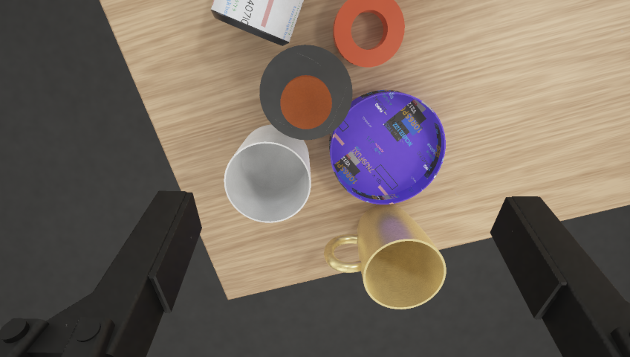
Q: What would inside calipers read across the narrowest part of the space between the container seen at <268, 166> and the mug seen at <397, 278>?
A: 2.3 inches
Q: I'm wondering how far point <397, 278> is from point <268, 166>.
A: 6.9 inches
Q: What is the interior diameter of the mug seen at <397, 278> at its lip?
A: 2.7 inches
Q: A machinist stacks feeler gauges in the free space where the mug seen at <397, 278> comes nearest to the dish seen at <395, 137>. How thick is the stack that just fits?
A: 0.3 inches
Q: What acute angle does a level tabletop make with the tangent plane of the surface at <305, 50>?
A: 55°
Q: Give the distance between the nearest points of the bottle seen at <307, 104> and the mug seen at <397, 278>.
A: 4.4 inches
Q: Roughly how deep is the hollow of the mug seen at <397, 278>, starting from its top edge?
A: 3.3 inches
